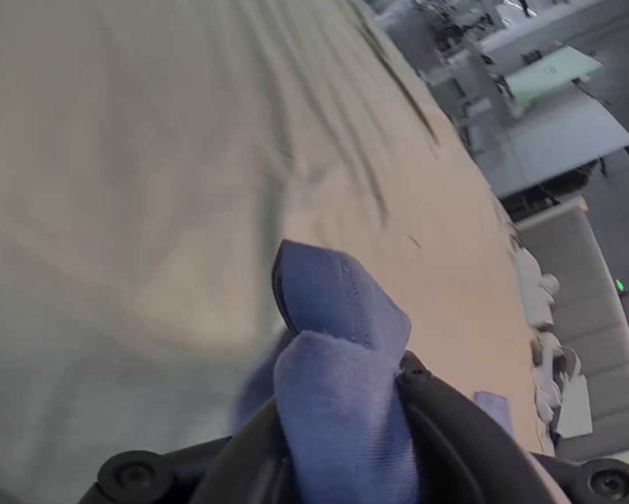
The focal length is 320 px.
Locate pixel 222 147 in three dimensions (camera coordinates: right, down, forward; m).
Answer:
(-0.079, -0.084, 0.253)

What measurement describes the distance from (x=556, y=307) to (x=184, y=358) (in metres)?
1.330

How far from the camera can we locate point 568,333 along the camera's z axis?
0.931 meters

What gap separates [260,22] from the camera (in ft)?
1.113

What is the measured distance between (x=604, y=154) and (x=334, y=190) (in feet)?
10.387

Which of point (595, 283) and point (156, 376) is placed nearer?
point (156, 376)

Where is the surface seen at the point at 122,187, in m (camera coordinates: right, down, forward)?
(-0.125, -0.036, 0.184)

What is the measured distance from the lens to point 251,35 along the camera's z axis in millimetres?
319

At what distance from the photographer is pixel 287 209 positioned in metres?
0.288

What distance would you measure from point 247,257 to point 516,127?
421.9 centimetres

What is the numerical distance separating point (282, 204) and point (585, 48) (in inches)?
275.42

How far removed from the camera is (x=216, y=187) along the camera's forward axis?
23.8cm

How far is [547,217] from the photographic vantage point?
4.053 ft

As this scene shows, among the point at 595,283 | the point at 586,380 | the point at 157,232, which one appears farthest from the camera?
the point at 595,283

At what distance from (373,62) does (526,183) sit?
278.9 centimetres

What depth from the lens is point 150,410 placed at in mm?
157

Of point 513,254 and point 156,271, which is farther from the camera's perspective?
point 513,254

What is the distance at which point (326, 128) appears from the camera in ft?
1.237

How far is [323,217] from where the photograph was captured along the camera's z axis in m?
0.320

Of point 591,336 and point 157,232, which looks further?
point 591,336

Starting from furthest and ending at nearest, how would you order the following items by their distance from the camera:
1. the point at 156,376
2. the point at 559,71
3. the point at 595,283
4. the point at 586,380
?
1. the point at 559,71
2. the point at 595,283
3. the point at 586,380
4. the point at 156,376

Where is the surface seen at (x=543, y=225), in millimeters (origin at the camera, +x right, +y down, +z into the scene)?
(1066, -103, 1243)

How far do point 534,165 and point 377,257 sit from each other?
325.3 centimetres
